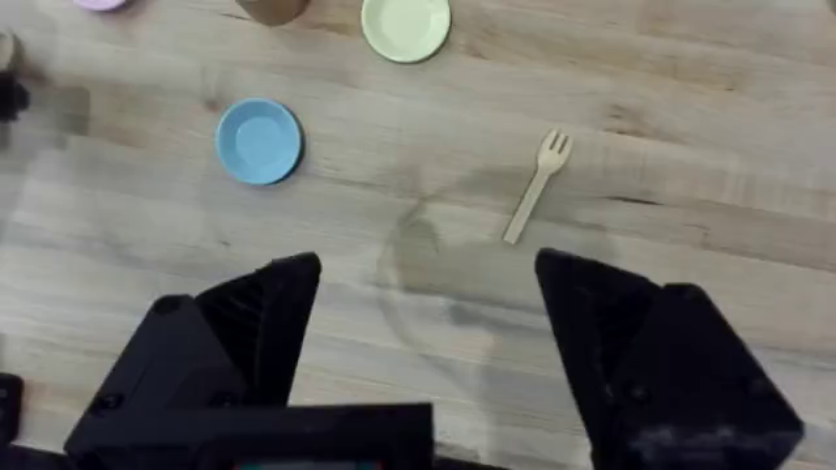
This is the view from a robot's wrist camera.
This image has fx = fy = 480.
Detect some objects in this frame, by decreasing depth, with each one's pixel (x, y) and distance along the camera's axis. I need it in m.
blue bowl: [259, 141]; 0.445 m
wooden fork: [554, 152]; 0.438 m
light green plate: [400, 30]; 0.434 m

